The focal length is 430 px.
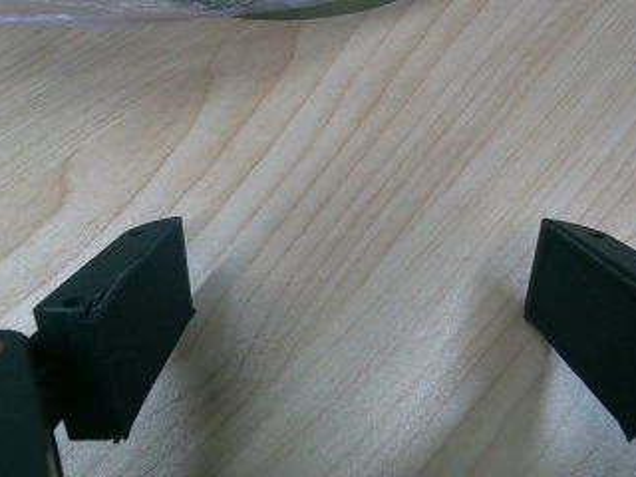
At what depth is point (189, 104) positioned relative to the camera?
13.0 cm

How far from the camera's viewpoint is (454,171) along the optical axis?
118 millimetres

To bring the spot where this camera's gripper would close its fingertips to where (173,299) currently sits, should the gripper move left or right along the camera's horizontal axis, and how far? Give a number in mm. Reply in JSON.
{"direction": "left", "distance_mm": 39}

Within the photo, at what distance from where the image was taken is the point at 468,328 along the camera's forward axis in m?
0.10

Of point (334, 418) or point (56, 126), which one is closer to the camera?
point (334, 418)

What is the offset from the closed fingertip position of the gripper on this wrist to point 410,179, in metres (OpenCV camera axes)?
(0.014, -0.024, 0.004)

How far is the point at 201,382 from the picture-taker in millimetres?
96

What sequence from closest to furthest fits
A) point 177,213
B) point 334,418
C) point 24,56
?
1. point 334,418
2. point 177,213
3. point 24,56

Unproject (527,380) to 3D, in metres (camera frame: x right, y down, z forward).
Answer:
(0.046, 0.031, 0.094)

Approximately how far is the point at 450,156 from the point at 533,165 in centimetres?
2.3

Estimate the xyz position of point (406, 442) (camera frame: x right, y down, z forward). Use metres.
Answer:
(0.018, 0.043, 0.090)

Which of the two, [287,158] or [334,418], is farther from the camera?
[287,158]

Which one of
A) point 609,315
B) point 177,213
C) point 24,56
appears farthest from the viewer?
point 24,56

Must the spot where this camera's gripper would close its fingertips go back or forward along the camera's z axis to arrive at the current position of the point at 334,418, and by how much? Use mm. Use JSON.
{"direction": "back", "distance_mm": 21}

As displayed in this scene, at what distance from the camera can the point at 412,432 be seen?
0.09 meters

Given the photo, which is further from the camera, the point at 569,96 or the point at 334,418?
the point at 569,96

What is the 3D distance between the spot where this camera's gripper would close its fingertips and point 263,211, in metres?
0.03

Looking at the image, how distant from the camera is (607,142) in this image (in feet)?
0.40

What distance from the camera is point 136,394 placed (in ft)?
0.23

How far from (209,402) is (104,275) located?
41 millimetres

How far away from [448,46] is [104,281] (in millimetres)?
125

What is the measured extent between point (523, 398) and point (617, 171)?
0.230ft

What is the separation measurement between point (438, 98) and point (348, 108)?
0.03 metres

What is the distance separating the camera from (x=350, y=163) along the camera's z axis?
12.0 centimetres

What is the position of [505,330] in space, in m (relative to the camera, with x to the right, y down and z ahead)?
(0.044, 0.021, 0.099)

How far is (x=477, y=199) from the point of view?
0.11 meters

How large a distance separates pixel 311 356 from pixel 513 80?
4.10 inches
